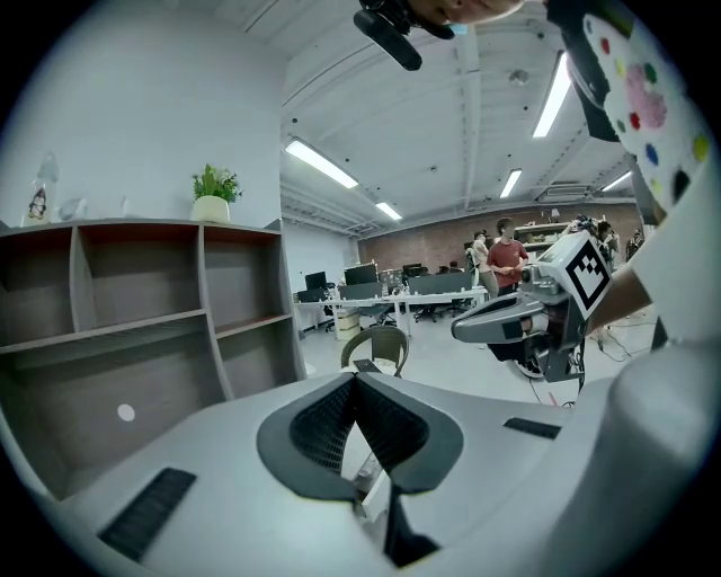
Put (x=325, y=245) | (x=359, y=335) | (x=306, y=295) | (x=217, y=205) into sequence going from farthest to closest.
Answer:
1. (x=325, y=245)
2. (x=306, y=295)
3. (x=359, y=335)
4. (x=217, y=205)

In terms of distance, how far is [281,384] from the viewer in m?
0.589

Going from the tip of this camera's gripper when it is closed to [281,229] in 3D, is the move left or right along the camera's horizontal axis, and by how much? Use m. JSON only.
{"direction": "left", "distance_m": 0.276}

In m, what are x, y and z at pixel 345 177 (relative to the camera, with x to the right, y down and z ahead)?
(-0.184, -1.474, 2.039)

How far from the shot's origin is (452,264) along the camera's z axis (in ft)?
13.218

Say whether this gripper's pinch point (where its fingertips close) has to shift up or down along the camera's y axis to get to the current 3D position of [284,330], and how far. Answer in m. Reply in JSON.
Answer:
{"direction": "down", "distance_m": 0.105}

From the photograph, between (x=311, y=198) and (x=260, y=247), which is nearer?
(x=260, y=247)

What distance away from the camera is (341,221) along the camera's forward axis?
15.568 ft

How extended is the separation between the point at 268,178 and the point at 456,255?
16.691ft

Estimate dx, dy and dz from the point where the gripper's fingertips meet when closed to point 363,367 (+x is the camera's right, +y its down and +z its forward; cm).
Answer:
(2.5, 56.7, 111.9)

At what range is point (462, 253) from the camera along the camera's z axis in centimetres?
443.3

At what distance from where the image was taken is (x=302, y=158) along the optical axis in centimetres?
151.1

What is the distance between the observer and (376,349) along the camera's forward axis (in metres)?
1.381

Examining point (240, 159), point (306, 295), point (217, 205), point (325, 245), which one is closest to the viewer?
point (217, 205)

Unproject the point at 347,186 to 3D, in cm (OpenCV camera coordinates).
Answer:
(-16.8, -148.0, 227.1)

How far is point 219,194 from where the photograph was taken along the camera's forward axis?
35.3 centimetres

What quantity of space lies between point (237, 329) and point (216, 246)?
289mm

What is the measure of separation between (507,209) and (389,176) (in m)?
3.823

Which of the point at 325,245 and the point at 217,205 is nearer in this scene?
the point at 217,205

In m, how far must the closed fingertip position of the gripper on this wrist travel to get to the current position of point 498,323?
0.142

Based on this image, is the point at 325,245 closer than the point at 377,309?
No

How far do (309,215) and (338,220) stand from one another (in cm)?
89.5

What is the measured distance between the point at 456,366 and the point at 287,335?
1884mm

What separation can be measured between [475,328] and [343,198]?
3935mm

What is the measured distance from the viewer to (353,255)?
5588mm

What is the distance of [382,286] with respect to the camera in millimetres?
2658

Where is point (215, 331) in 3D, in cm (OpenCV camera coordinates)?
(-37.8, 11.8, 36.2)
